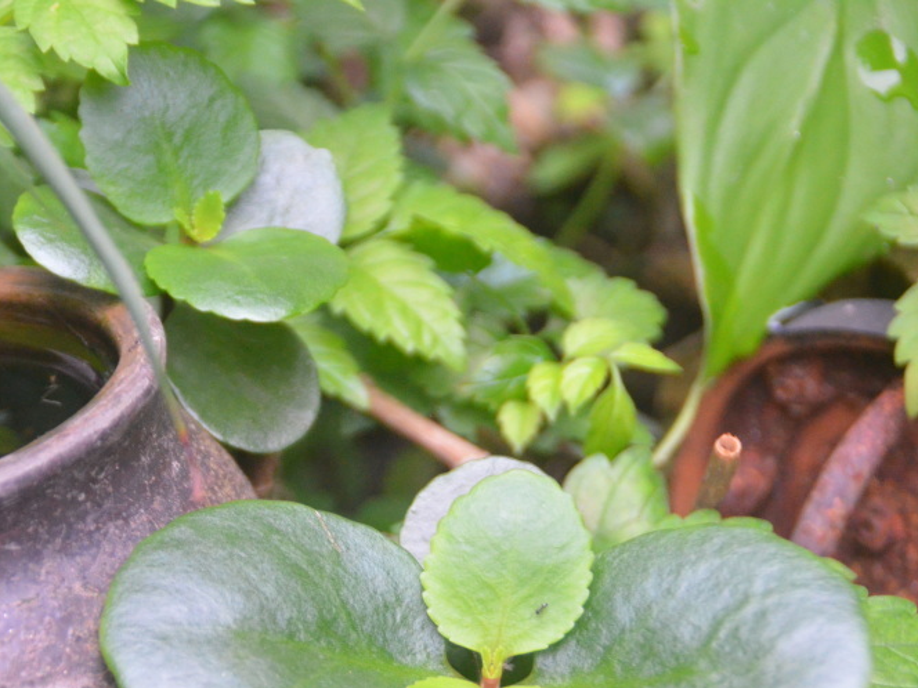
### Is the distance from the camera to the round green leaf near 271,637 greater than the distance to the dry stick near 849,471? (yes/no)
No

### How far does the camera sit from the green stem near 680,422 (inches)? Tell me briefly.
Estimated at 15.5 inches.

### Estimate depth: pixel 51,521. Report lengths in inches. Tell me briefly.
I'd say 10.0 inches.

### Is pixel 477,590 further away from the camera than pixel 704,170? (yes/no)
No

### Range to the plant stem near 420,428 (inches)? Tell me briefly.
I'd say 14.8 inches.

